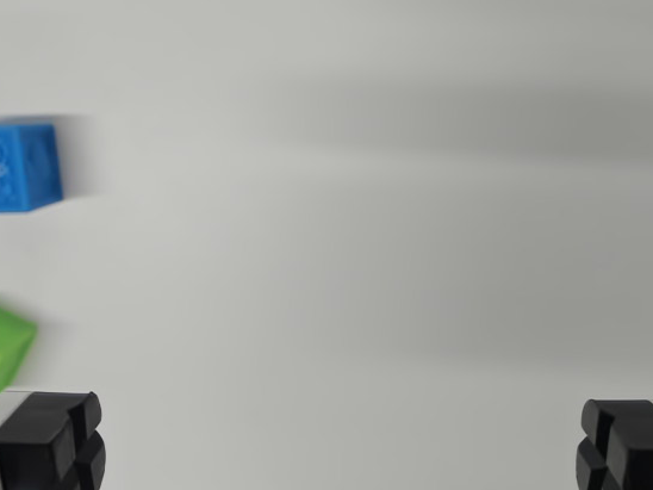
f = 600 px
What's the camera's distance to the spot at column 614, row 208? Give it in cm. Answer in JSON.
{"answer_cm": 43.0}

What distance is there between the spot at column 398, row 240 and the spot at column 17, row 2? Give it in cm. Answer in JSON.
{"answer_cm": 29.9}

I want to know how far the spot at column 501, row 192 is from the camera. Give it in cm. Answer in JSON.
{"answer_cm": 42.9}

